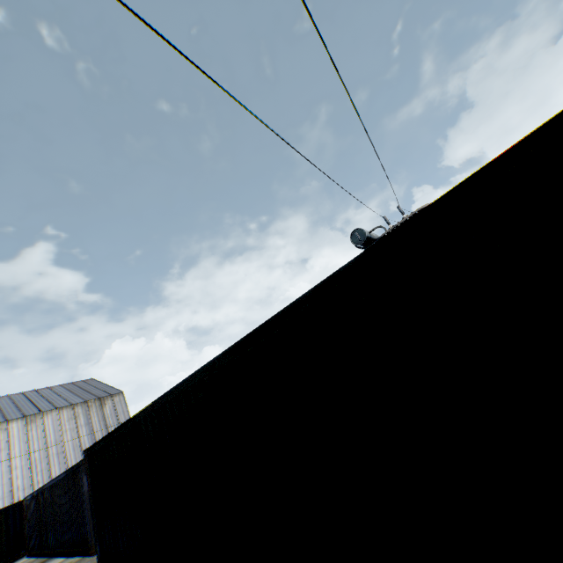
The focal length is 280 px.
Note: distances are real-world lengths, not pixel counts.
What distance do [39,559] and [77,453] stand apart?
22.1 m

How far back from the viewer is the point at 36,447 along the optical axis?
29891 mm

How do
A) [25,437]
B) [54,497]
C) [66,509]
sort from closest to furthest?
[66,509], [54,497], [25,437]

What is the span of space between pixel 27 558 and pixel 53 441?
19233 millimetres

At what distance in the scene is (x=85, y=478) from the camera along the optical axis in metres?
10.3

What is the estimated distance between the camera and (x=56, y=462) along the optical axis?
30.0 m

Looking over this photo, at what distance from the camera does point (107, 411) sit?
118 feet

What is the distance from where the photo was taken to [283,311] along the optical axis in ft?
11.9

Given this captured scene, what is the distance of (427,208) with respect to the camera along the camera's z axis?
2570 millimetres

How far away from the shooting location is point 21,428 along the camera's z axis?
99.3ft

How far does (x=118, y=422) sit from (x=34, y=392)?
49.4ft

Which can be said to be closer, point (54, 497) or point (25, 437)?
point (54, 497)

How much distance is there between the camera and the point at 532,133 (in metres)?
2.12

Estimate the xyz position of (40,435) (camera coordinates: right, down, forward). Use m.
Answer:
(-26.34, 16.84, 30.70)

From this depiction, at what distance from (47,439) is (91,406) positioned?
508 centimetres

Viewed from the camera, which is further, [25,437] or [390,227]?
[25,437]

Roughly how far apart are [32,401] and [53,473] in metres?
11.4

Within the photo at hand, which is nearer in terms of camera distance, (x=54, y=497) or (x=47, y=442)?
(x=54, y=497)

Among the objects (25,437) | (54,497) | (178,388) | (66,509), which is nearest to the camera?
(178,388)

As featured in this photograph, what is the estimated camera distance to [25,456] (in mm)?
28969

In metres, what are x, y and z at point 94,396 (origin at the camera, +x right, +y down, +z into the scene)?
(-24.82, 15.24, 37.38)

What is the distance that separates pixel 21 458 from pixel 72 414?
5.67 m

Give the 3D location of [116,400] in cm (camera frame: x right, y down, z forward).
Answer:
(-2203, 1592, 3759)
